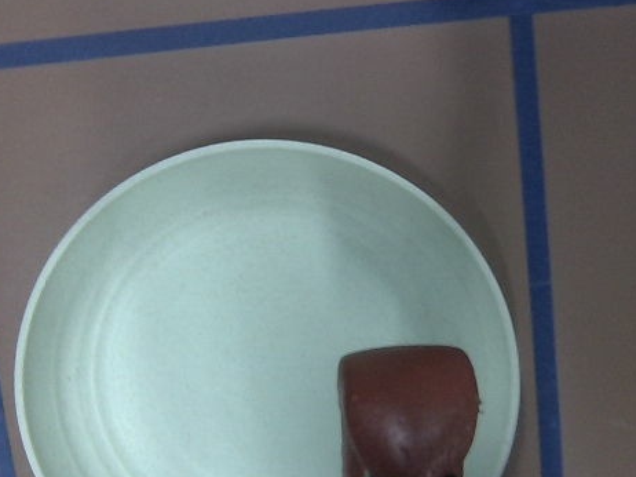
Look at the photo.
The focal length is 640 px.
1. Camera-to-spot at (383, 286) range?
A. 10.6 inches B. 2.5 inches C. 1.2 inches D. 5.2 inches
A
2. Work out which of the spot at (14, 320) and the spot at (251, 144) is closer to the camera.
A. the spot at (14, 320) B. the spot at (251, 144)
B
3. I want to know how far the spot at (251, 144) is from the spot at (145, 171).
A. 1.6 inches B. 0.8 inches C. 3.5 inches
A
